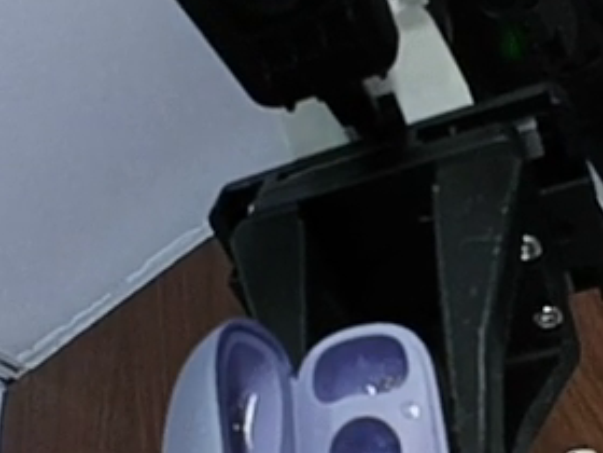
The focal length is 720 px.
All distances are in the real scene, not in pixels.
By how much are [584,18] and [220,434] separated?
1.177 feet

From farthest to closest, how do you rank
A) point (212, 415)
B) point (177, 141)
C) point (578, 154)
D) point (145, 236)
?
point (145, 236) → point (177, 141) → point (578, 154) → point (212, 415)

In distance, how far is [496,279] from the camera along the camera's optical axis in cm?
13.6

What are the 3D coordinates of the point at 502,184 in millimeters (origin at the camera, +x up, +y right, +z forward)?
(9, 42, 148)

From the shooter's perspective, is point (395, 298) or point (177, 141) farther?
point (177, 141)

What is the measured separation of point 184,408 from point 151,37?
0.581 metres

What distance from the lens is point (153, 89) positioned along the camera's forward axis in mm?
684

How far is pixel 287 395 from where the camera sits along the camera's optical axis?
0.428ft

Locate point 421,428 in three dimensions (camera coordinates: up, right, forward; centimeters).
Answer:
(-3.4, 2.0, 11.7)

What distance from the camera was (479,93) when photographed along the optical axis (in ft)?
0.794

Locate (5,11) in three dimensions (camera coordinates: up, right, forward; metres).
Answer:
(0.193, -0.274, 0.610)

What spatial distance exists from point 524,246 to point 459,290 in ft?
0.087

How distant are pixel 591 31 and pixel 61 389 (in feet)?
2.100

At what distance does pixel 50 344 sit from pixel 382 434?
0.842m

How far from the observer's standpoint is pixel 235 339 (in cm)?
12.5

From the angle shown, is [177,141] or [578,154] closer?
[578,154]

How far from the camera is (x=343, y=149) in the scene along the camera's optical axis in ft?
0.630

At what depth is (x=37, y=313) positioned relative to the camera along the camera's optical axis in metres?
0.863

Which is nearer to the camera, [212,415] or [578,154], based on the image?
[212,415]

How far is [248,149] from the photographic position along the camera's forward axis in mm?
744

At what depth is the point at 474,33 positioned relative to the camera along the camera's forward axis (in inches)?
10.66

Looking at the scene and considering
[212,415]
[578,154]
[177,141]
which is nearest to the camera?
[212,415]

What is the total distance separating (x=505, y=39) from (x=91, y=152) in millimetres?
538
